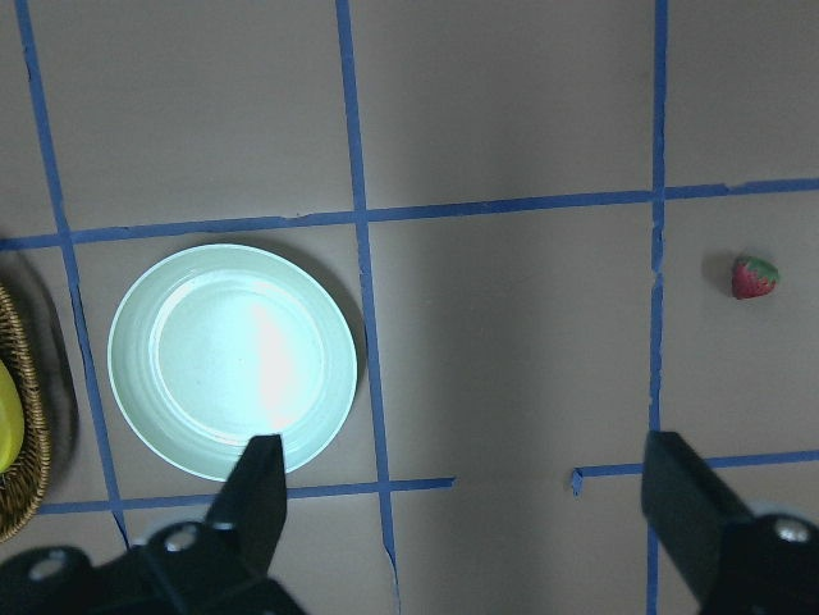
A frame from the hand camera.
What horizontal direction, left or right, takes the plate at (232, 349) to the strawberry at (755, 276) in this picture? right
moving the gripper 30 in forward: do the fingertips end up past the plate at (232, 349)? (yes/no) yes
